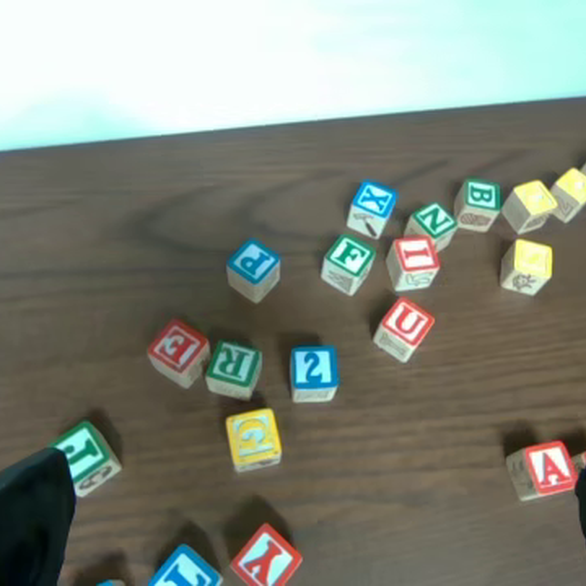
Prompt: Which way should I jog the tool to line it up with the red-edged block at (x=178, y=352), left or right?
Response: Left

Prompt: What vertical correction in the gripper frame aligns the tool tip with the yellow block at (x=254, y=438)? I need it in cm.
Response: 15.4 centimeters down

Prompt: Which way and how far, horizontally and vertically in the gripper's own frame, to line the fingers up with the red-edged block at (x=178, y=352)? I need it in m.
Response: 0.095 meters left / 0.117 meters down

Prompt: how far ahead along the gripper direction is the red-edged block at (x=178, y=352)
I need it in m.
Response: 0.226 meters

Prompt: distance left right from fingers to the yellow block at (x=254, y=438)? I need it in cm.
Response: 4.1 centimeters left

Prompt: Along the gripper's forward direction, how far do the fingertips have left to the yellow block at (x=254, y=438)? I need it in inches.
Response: 7.3 inches

